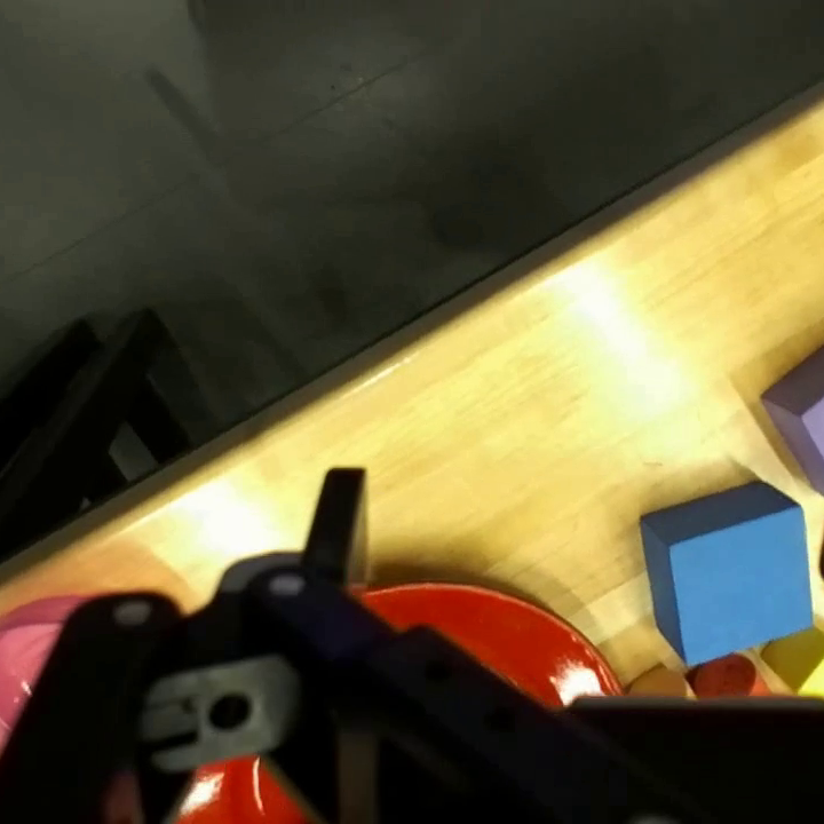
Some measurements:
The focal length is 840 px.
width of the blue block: 8.4 cm
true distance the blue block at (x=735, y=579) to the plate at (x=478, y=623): 13.6 cm
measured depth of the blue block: 44.0 cm
